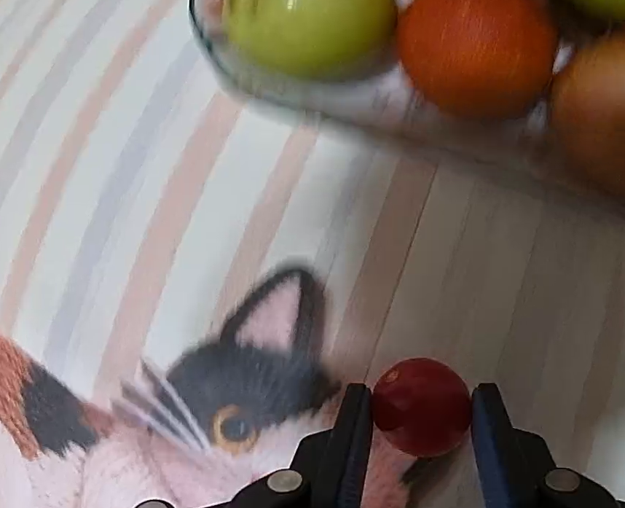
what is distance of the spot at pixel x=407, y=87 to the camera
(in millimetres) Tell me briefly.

The estimated depth of the spot at pixel x=407, y=87 from the camera is 157 millimetres.

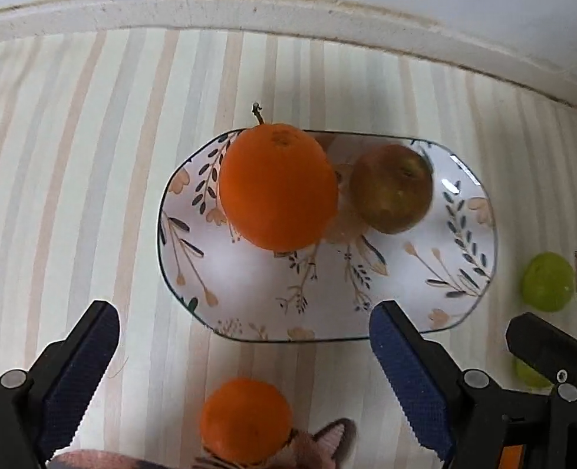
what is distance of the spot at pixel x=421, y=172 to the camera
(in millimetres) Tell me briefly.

The estimated depth of the spot at pixel x=421, y=172 from the camera is 243 millimetres.

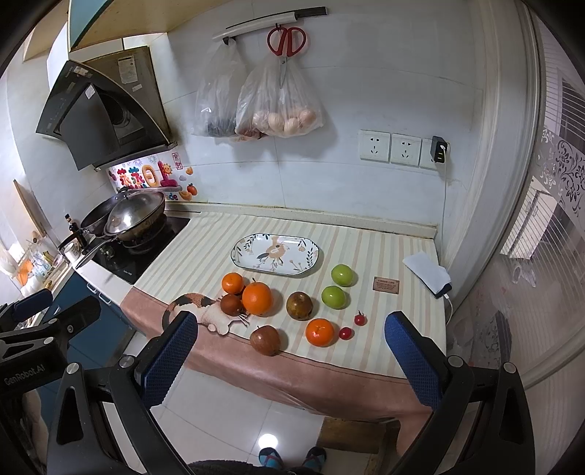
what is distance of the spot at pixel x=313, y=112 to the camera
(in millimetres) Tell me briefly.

The estimated depth of the spot at pixel x=313, y=112 from the camera is 503 millimetres.

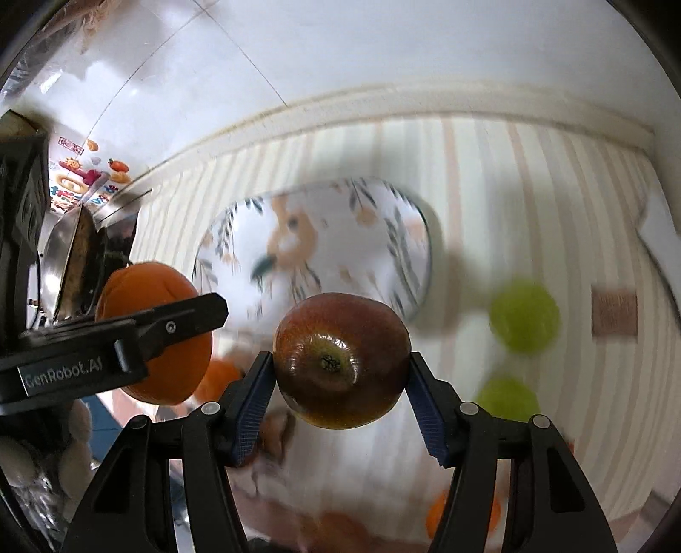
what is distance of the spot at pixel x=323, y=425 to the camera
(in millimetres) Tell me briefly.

The estimated depth of the spot at pixel x=323, y=425 from the camera is 100 millimetres.

